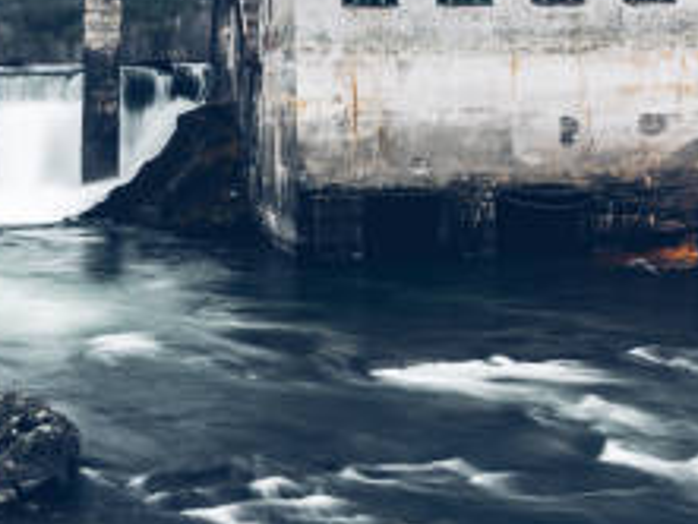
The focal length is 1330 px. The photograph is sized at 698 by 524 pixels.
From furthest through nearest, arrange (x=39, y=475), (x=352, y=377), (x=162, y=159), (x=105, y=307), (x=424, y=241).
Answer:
(x=162, y=159)
(x=424, y=241)
(x=105, y=307)
(x=352, y=377)
(x=39, y=475)

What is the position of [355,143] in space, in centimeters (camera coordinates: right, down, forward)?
(15, -324, 3631)

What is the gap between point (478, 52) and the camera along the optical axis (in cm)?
3645

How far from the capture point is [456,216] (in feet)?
123

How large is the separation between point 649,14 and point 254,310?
1420cm

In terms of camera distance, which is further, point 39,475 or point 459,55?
point 459,55

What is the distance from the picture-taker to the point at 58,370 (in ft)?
83.1

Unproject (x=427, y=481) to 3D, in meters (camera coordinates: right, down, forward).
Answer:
(1.02, 2.94, 18.71)

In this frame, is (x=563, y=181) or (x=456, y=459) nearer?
(x=456, y=459)

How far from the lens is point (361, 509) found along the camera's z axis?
685 inches

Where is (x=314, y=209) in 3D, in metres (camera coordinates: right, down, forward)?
(-0.98, -1.45, 36.69)

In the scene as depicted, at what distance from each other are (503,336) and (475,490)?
1062 centimetres

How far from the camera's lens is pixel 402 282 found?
3492cm

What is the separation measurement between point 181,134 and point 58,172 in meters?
5.57

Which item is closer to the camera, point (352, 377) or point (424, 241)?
point (352, 377)

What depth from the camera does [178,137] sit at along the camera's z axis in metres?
49.5

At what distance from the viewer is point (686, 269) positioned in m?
35.9

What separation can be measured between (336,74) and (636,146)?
28.0ft

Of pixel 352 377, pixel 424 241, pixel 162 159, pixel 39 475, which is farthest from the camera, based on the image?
pixel 162 159

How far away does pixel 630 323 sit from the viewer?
29.9 m

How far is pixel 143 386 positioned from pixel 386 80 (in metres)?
14.8

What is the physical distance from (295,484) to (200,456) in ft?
6.54

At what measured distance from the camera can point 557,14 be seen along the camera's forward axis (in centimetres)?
3666
